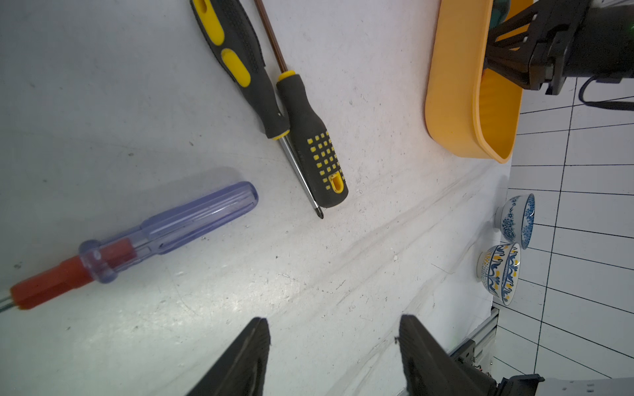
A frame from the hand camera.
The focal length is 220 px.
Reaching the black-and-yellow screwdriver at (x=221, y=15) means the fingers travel 2.0in left, 4.5in up and 3.0in forward.
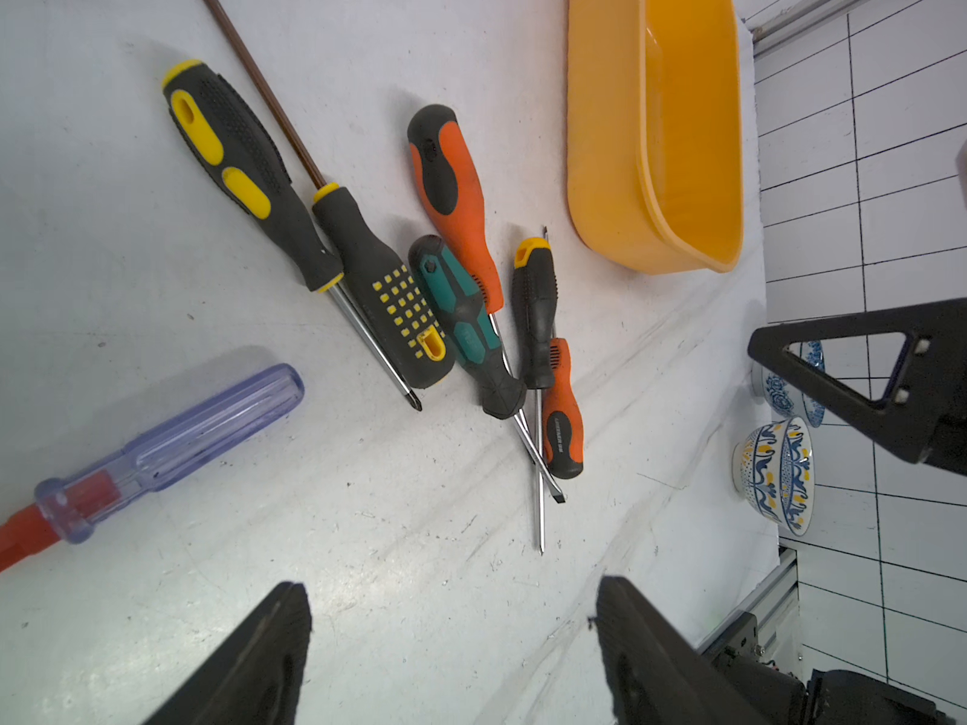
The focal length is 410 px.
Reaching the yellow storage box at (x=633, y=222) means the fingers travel 5.1in right, 1.7in up and 8.4in forward.
